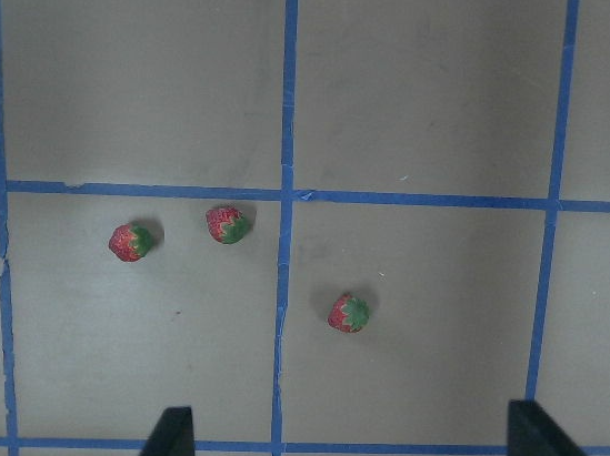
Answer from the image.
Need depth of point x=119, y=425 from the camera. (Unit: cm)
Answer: 47.4
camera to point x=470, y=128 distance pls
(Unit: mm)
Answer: 441
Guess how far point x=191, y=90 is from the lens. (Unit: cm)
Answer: 43.0
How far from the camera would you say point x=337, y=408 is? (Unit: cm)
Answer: 47.8
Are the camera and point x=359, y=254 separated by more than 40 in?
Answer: No.
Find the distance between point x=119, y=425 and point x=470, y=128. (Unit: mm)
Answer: 412
